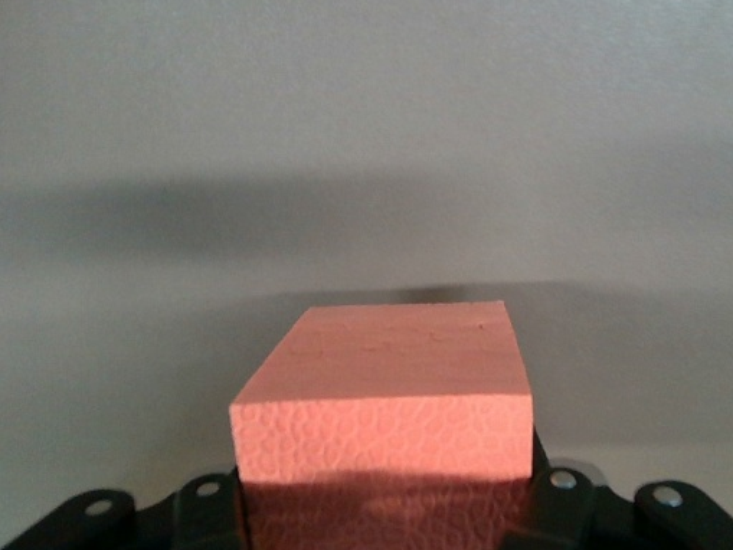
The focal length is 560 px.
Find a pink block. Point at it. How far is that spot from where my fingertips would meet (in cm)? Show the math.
Where the fingertips would meet: at (403, 423), depth ~ 16.4 cm
Pink block: at (383, 424), depth ~ 10.5 cm
Forward = object depth - fingertip depth = 10.5 - 16.4 = -5.9 cm
Right of the fingertips ~ 0.0 cm
Down from the fingertips ~ -2.2 cm
Straight-line distance = sqrt(forward**2 + right**2 + down**2) = sqrt((-5.9)**2 + 0.0**2 + (-2.2)**2) = 6.3 cm
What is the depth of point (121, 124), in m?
0.200
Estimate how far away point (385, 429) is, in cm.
10.5
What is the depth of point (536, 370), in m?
0.214
